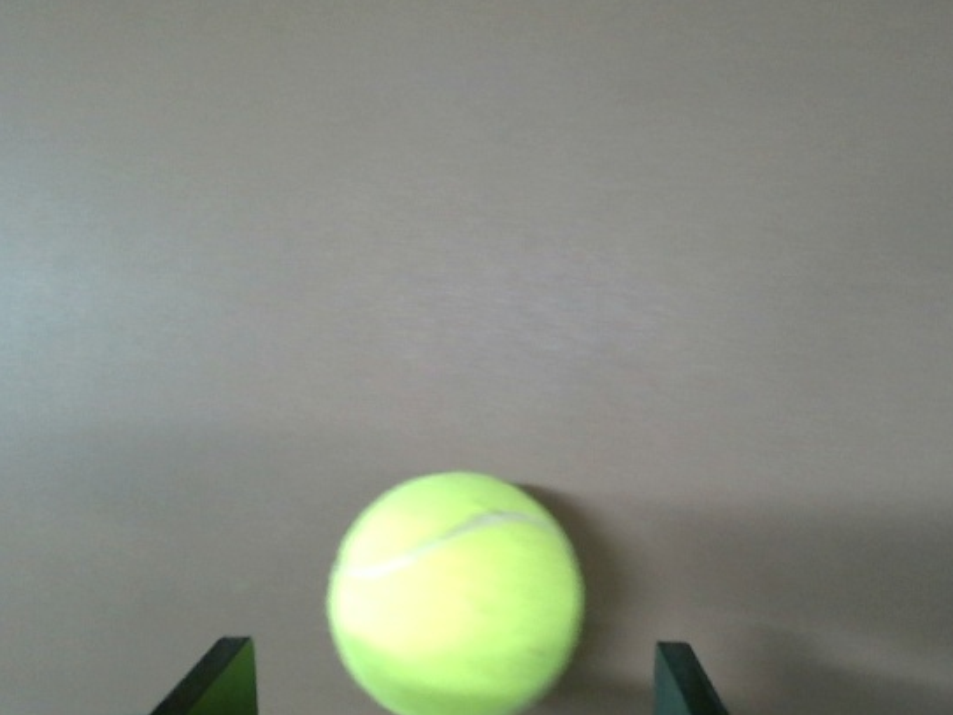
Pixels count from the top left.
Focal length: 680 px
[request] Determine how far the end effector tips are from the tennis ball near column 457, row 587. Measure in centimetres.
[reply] 1.9
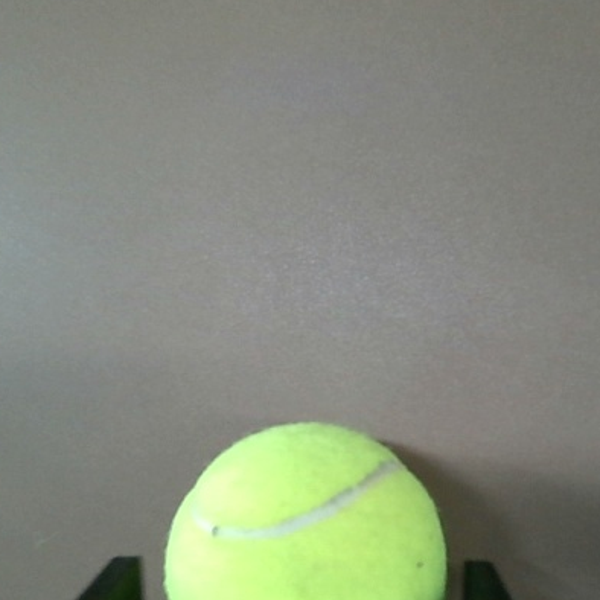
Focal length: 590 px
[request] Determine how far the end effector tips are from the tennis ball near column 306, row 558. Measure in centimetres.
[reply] 4.4
